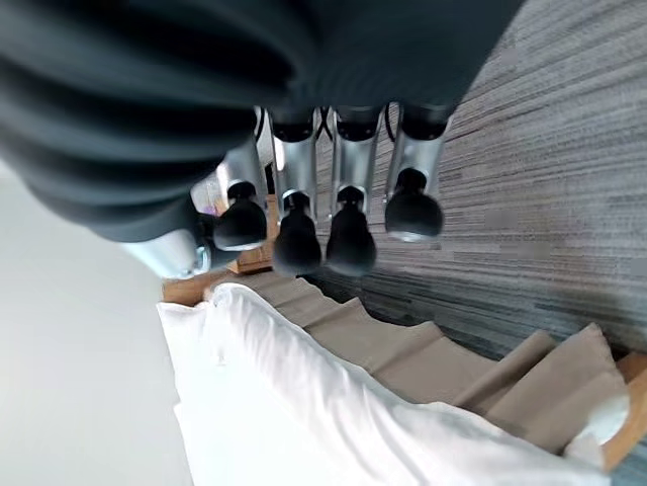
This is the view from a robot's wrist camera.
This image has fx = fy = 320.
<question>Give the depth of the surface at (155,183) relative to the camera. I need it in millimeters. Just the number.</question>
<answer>74</answer>
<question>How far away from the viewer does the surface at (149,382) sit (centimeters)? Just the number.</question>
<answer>125.6</answer>
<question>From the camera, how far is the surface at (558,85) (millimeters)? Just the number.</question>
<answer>565</answer>
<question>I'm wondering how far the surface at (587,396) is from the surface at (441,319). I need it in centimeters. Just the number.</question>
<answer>53.5</answer>
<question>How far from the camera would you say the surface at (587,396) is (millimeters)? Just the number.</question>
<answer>407</answer>
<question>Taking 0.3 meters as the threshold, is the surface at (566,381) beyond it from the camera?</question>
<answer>yes</answer>
